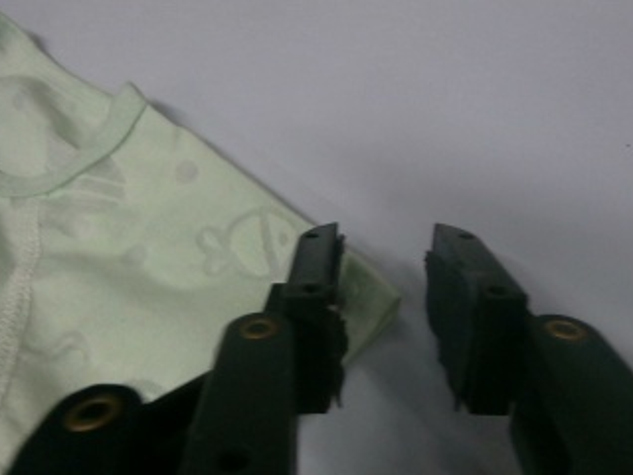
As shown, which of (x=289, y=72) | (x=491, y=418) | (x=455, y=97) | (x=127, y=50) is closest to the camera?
(x=491, y=418)

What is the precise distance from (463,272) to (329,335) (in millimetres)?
26

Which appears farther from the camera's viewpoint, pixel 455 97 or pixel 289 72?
pixel 289 72

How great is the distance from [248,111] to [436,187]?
0.240 ft

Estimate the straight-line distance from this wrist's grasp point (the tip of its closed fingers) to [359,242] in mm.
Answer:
12

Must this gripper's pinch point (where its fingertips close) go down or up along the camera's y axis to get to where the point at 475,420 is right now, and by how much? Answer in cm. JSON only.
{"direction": "down", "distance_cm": 3.5}

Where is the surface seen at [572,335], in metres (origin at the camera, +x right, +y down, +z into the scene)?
(0.040, 0.015, 0.065)

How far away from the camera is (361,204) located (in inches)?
5.02

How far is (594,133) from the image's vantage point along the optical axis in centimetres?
12.2

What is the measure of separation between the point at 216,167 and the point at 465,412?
0.333 ft

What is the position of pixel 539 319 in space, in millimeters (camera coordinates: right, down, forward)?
(37, 14, 69)

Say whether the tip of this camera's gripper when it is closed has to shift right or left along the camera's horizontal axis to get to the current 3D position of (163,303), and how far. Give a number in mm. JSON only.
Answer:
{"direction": "left", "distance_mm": 58}

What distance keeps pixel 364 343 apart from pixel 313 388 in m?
0.029

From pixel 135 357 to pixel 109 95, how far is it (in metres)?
0.111

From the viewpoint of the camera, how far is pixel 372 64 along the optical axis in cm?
15.4

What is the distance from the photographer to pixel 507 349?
0.230 ft

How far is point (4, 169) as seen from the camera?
0.164 meters

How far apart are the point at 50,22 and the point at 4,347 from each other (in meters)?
0.167

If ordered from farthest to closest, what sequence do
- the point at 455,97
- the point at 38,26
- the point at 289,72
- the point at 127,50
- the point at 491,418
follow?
the point at 38,26, the point at 127,50, the point at 289,72, the point at 455,97, the point at 491,418

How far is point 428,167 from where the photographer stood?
0.129 meters

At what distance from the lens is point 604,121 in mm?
123

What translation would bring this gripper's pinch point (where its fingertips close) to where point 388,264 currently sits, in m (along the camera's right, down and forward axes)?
(0.004, 0.001, 0.005)

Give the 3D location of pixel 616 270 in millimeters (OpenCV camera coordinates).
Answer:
(75, 8, 103)

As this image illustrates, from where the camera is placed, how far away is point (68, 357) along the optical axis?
0.376 ft

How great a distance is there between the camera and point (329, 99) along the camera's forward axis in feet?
0.491

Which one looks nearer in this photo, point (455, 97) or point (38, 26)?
point (455, 97)
